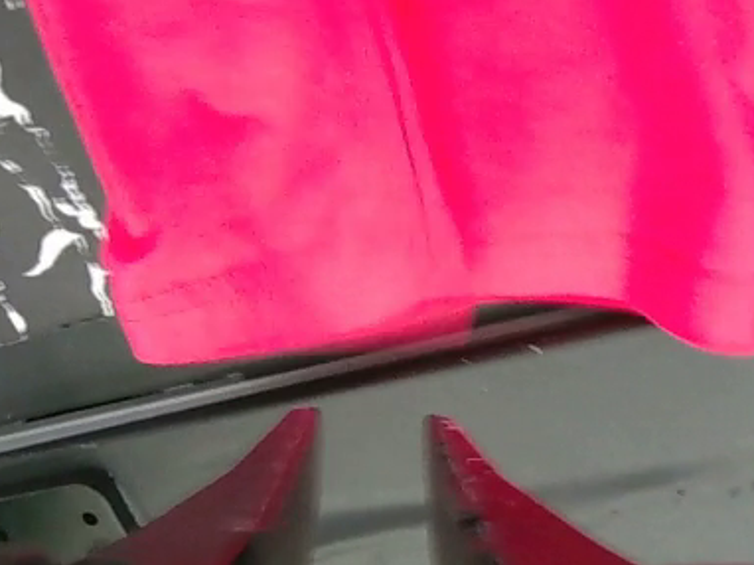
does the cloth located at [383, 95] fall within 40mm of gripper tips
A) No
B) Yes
A) No
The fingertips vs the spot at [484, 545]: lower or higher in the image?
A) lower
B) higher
B) higher
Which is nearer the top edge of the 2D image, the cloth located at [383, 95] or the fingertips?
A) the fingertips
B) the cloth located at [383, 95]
B) the cloth located at [383, 95]
